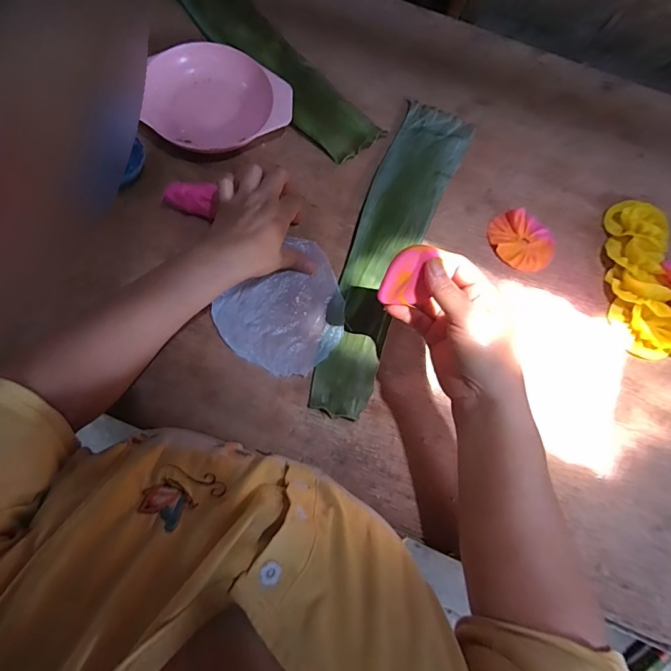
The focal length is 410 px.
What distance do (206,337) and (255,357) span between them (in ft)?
0.17

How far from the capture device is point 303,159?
473mm

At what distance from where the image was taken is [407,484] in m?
0.41

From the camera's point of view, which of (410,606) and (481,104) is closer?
(410,606)

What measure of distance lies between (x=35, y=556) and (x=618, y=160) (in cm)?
68.9

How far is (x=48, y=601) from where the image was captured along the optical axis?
172 millimetres

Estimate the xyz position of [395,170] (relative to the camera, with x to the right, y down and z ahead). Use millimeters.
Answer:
(67, -197, 487)

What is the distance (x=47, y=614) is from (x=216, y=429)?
217 mm

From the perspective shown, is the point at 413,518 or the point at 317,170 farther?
the point at 317,170

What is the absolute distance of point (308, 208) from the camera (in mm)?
460

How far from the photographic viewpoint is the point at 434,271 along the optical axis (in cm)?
31.9

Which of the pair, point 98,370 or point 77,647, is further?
point 98,370

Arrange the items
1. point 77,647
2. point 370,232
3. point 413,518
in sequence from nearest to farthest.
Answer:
point 77,647, point 413,518, point 370,232

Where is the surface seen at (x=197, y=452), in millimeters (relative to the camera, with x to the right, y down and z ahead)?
(-103, 84, 301)

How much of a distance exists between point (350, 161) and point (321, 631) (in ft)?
1.45

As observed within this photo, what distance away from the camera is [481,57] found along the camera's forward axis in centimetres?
55.3

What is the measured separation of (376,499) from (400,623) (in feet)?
0.49

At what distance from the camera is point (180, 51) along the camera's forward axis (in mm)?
430

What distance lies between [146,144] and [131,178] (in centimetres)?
4.9

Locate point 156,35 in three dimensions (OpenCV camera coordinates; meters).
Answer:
(-0.227, -0.379, 0.473)

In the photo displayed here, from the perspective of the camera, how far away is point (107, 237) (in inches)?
15.84

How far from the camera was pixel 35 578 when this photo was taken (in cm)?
17.7

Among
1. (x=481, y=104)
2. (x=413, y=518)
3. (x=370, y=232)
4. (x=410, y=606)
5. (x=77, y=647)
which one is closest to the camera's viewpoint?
(x=77, y=647)
